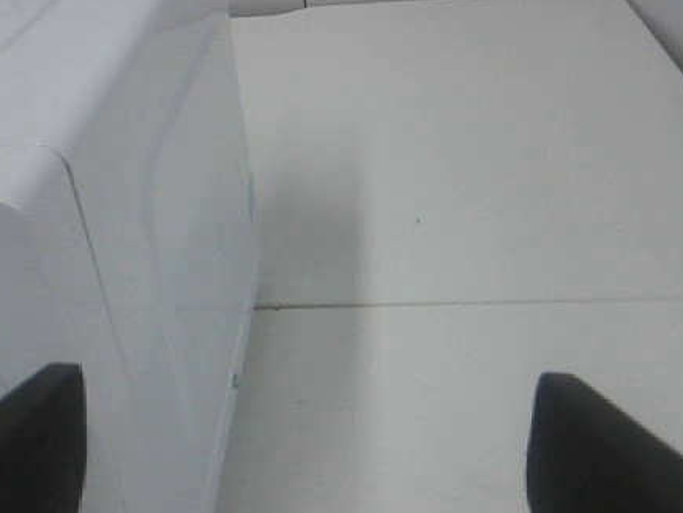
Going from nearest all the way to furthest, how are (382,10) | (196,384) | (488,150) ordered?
(196,384), (488,150), (382,10)

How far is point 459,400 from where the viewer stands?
1.516 feet

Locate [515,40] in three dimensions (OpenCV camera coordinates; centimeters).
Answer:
(18.6, -23.3, 84.7)

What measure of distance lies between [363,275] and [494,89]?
0.981 ft

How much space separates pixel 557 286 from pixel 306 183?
224 mm

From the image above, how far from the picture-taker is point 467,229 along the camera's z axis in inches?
23.14

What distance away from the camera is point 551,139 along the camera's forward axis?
67.9 cm

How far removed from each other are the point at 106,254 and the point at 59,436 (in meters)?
0.162

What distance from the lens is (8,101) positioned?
0.808 feet

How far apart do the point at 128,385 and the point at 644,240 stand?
0.407m

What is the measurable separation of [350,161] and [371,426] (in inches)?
11.24

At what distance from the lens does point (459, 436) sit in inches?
17.42

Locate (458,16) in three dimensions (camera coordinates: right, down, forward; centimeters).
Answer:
(13.5, -27.8, 90.9)

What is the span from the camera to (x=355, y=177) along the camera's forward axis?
65.4 cm

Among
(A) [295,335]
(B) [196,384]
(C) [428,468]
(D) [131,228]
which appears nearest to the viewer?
(D) [131,228]

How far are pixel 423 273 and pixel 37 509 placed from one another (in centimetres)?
46.4

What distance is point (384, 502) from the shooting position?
413 mm

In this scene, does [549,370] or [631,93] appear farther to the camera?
[631,93]

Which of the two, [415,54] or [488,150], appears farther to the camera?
[415,54]

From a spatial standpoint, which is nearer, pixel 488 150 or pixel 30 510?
pixel 30 510

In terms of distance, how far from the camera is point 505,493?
1.355ft

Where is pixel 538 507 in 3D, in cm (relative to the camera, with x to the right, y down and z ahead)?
(2.9, 3.7, 12.0)

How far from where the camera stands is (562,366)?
47.7 cm
